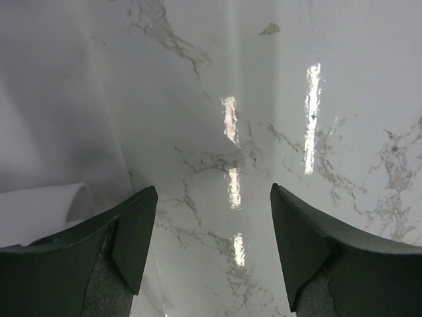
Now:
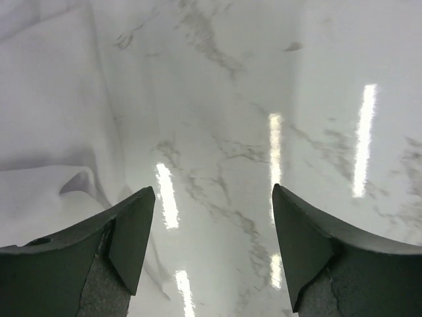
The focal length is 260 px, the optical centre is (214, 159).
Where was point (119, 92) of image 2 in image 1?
[34, 97]
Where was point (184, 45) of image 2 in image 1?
[125, 27]
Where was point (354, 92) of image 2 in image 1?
[336, 84]
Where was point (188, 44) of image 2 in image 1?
[132, 26]
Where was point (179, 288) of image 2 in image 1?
out of view
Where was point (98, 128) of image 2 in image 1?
[8, 150]
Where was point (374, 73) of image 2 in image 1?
[356, 61]
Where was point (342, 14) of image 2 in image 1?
out of view
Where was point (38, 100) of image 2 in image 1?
out of view
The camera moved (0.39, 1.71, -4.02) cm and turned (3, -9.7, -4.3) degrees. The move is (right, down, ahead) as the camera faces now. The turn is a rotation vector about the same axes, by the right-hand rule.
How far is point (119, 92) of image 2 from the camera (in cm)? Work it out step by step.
Match in image 1: (34, 97)
Lens distortion: small
Corrected for the turn = (34, 97) rotated by (-3, 9.7, 4.3) degrees = (98, 106)
Shift in x = 98 - 119 = -21 px
Pixels from centre = 98 - 214 = -116 px
Depth = (focal length · move right - pixels from centre · move ahead) / shift = (260 · 0.39 - (-116) · (-4.02)) / (-21) = (101.4 - 466.32) / (-21) = -364.92 / (-21) = 17.4 cm
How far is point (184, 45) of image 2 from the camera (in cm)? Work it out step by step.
Match in image 1: (125, 27)
Lens distortion: small
Corrected for the turn = (125, 27) rotated by (-3, 9.7, 4.3) degrees = (182, 44)
Shift in x = 182 - 184 = -2 px, too small to triangulate
Depth by eye ≈ 16.6 cm
